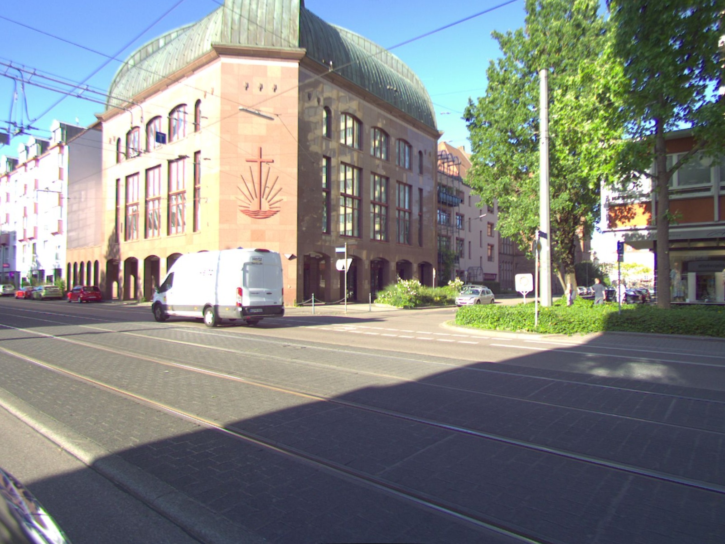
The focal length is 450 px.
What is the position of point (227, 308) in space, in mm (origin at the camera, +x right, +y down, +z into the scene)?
(-4505, 1186, 15323)

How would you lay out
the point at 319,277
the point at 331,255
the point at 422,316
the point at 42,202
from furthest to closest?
1. the point at 42,202
2. the point at 319,277
3. the point at 331,255
4. the point at 422,316

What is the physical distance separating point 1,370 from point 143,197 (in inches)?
1266

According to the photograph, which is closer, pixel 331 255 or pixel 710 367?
pixel 710 367

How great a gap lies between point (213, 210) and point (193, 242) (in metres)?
2.96

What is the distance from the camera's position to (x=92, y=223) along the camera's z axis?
50.1 metres

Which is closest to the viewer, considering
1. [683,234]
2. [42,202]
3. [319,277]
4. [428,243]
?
[683,234]

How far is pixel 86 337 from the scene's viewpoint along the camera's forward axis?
39.6 ft

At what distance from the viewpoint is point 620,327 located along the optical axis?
47.0 ft

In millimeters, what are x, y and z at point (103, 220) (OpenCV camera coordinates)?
(-23315, -4553, 41428)

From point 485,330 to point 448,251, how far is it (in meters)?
40.5

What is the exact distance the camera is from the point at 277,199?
29.4 metres

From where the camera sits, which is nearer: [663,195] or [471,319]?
[471,319]

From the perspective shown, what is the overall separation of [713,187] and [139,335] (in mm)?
25963

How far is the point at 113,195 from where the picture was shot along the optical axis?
4038cm

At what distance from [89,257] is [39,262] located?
1606cm

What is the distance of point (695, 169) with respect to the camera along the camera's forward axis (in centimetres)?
1915

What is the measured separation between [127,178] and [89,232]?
14754 millimetres

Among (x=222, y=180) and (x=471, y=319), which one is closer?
(x=471, y=319)

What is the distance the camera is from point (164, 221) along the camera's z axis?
3409cm

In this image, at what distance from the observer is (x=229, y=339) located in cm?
1154

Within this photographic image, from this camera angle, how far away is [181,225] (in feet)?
108

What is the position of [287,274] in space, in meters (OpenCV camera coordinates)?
(-2.51, 0.10, 15.45)
